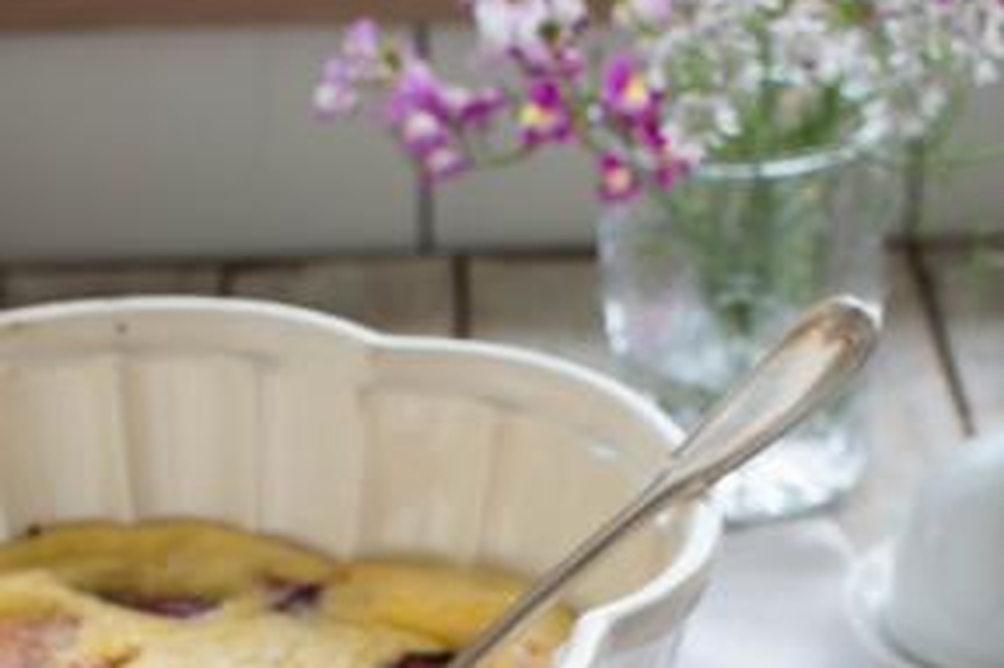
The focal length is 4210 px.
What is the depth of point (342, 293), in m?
1.478
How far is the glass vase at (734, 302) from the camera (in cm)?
131.9
